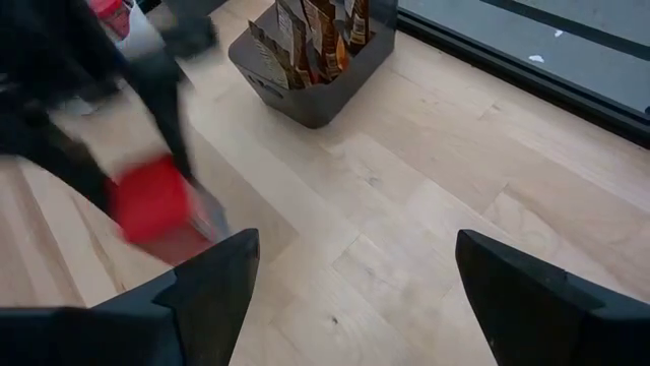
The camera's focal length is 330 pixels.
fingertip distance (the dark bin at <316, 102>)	282 mm.
